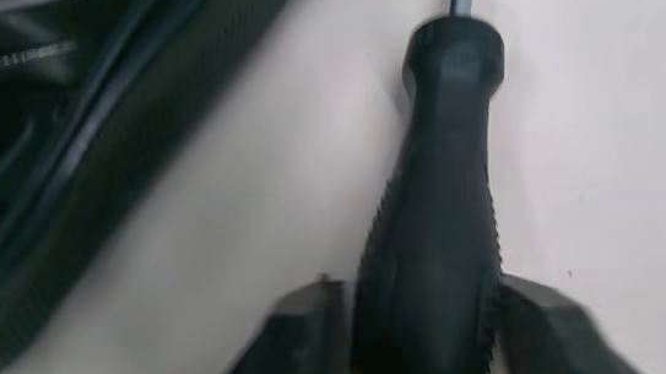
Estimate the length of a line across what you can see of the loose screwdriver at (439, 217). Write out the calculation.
True size: about 2.3 cm
Opposite edges: (377, 214), (494, 220)
Apparent size = sqrt((494 - 377)^2 + (220 - 214)^2) = 117 px
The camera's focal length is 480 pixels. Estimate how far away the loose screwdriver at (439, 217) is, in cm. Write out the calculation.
Depth = focal length * true size / apparent size = 480 * 2.3 / 117 = 9.4 cm
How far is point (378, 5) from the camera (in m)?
0.116
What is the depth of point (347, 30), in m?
0.115
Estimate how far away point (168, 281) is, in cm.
10.0
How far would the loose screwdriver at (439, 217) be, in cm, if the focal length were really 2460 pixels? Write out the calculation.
Depth = focal length * true size / apparent size = 2460 * 2.3 / 117 = 48.4 cm
